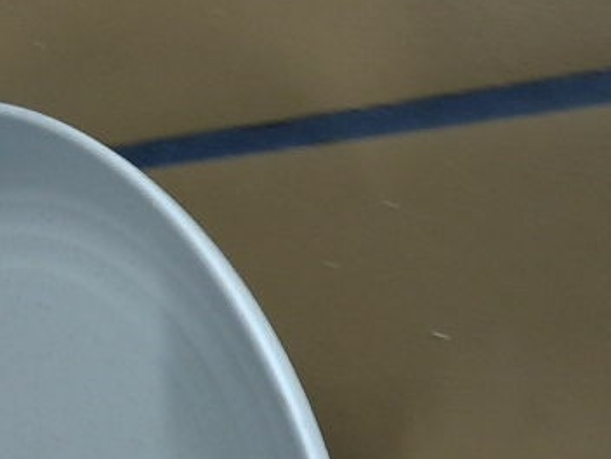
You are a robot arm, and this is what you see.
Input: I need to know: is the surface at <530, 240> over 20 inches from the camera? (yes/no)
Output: no
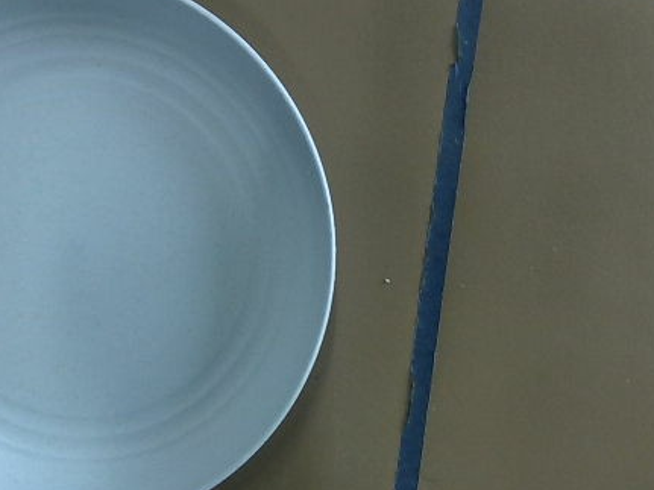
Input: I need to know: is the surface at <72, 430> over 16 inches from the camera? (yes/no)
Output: no
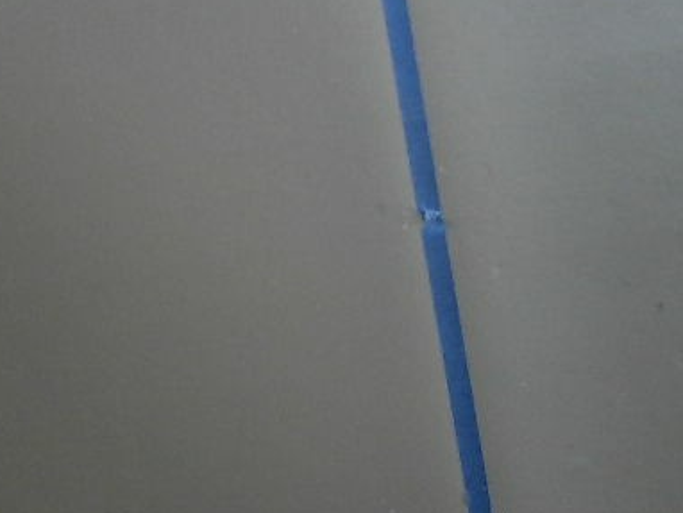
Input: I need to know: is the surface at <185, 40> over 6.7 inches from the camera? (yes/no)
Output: yes
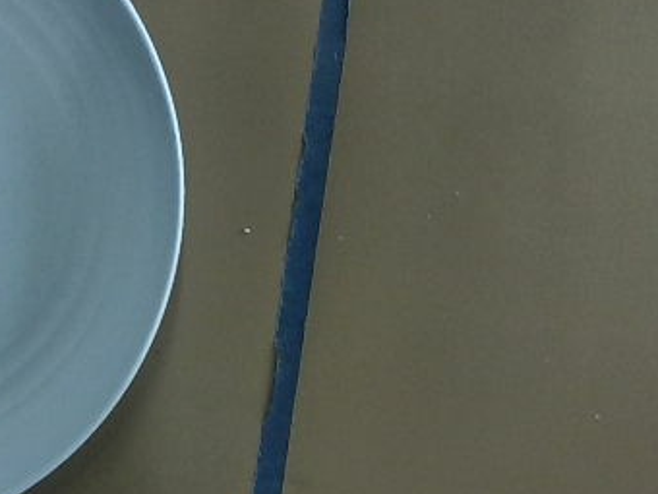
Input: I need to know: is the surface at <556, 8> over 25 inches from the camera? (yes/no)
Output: no
